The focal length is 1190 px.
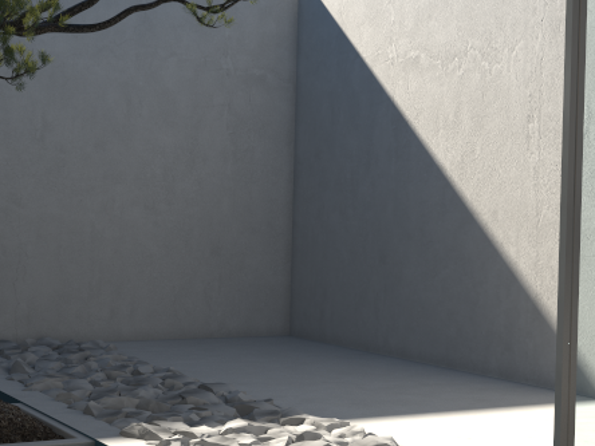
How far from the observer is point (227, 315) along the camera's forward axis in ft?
28.5

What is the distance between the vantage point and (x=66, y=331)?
809 centimetres

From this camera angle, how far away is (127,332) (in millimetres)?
8312

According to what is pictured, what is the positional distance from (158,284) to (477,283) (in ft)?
8.24

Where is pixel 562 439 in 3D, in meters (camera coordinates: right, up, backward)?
(0.57, -0.47, -2.55)

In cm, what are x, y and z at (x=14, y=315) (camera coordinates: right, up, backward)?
(-187, -61, -792)

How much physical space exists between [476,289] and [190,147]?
2560 millimetres

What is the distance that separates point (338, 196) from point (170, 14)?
175 centimetres

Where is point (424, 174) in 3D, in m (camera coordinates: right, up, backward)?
(0.80, 0.30, -7.46)

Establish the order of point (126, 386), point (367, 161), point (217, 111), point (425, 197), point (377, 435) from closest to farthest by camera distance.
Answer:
point (377, 435)
point (126, 386)
point (425, 197)
point (367, 161)
point (217, 111)

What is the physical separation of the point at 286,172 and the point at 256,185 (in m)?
0.27

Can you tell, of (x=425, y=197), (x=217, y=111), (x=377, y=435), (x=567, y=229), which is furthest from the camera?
(x=217, y=111)

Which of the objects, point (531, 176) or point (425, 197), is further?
point (425, 197)

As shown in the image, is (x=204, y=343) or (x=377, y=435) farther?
(x=204, y=343)

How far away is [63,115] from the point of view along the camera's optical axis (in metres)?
8.06

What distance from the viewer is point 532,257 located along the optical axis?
21.4 feet

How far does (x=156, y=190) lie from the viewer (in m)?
8.39

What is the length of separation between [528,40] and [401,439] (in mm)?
2748

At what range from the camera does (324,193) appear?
8.52 m

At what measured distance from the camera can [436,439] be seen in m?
4.84

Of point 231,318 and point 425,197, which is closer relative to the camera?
point 425,197

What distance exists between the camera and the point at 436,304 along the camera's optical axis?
24.0 feet

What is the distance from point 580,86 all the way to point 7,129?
5.89m
